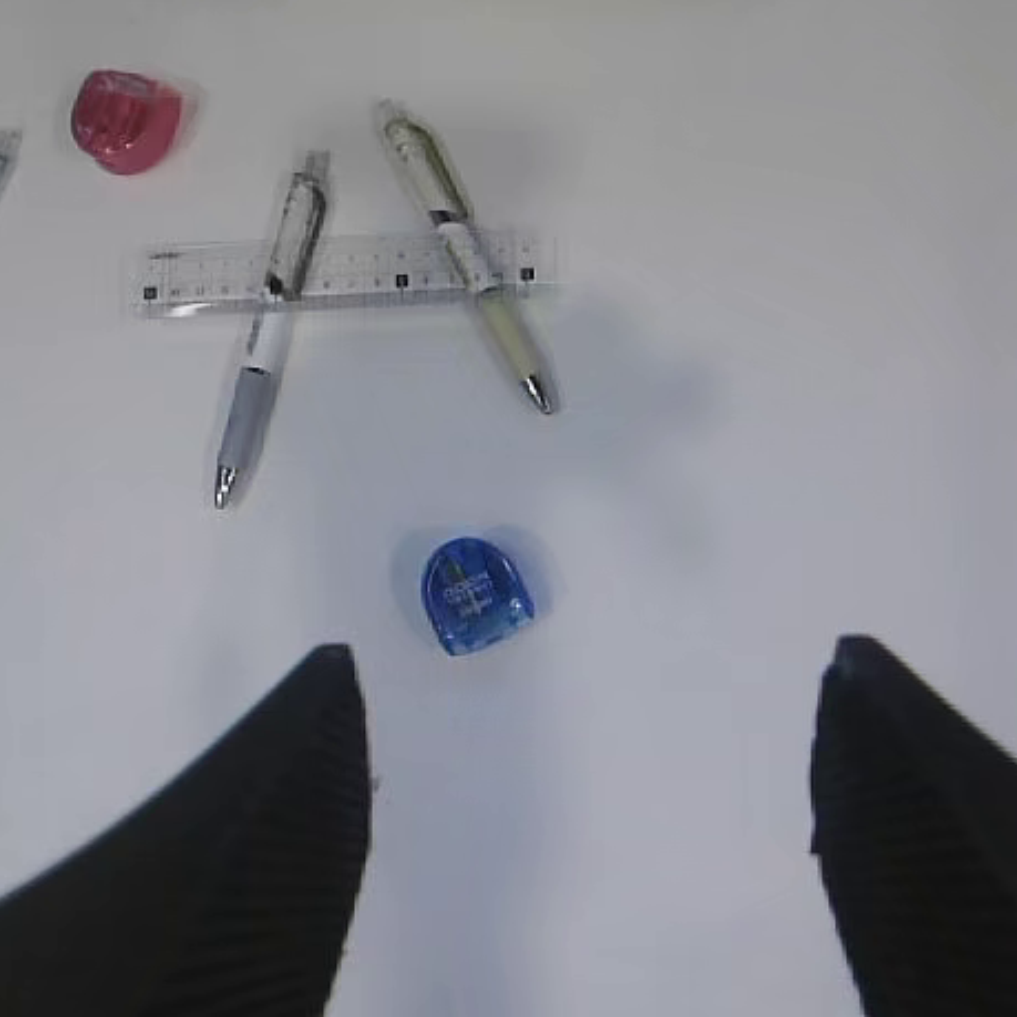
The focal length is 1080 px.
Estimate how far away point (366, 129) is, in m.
0.45
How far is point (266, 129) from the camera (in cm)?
45.5
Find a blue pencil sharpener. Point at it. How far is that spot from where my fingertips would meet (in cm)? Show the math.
Where the fingertips would meet: pixel (582, 671), depth ≈ 12.1 cm
Blue pencil sharpener: pixel (479, 605), depth ≈ 39.8 cm
Forward = object depth − fingertip depth = 39.8 − 12.1 = 27.7 cm
Right of the fingertips ≈ -4.0 cm
Down from the fingertips ≈ 3.4 cm
Total distance = √(forward² + right² + down²) = √(27.7² + (-4.0)² + 3.4²) = 28.2 cm
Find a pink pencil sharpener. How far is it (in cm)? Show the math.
Location: (125, 114)
Opposite edges: (108, 170), (140, 76)
Span in pixels = √((140 − 108)² + (170 − 76)²) = 99 px
Actual span ≈ 4.1 cm
Distance from the camera = focal length × actual span / span in pixels = 1080 × 4.1 / 99 = 44.7 cm
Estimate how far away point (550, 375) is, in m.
0.43
